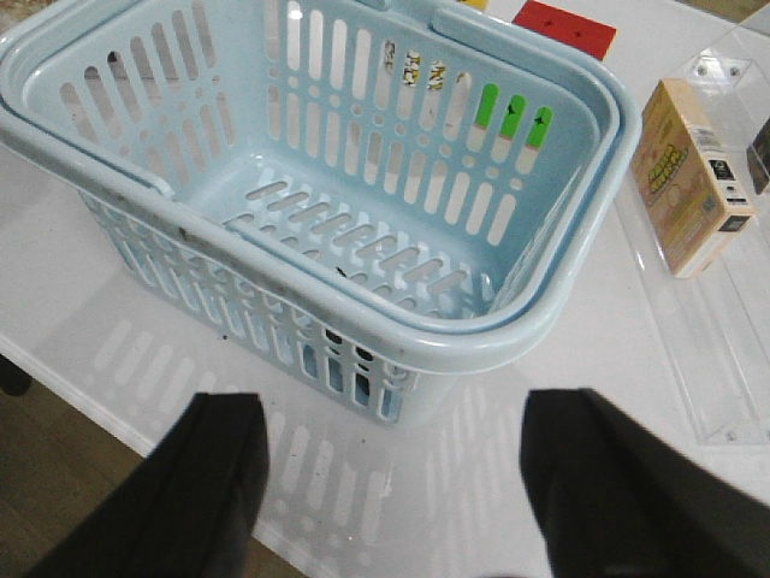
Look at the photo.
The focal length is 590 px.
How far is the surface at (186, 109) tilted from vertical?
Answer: 6 deg
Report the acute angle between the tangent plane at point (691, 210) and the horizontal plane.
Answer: 89 deg
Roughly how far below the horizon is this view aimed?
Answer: 56 deg
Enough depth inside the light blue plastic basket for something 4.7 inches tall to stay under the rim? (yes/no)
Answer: Yes
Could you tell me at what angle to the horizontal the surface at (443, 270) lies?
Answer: 1 deg
